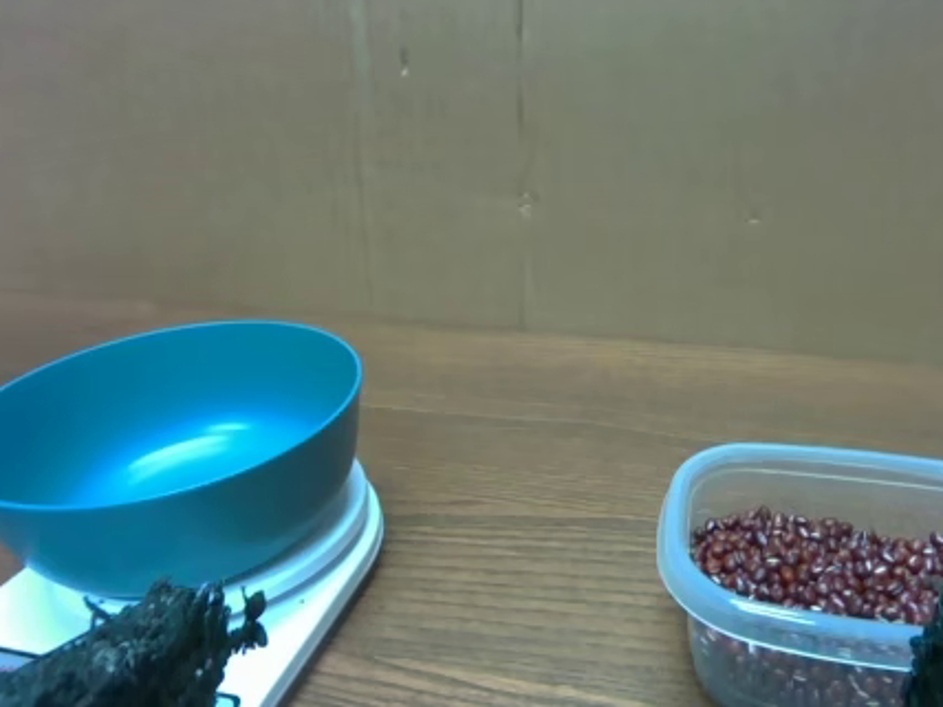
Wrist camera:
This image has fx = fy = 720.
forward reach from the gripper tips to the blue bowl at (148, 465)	246 mm
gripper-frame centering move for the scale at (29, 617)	240 mm left, 156 mm down
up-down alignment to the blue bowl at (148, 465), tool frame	134 mm down
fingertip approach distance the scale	160 mm
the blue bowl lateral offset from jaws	230 mm left
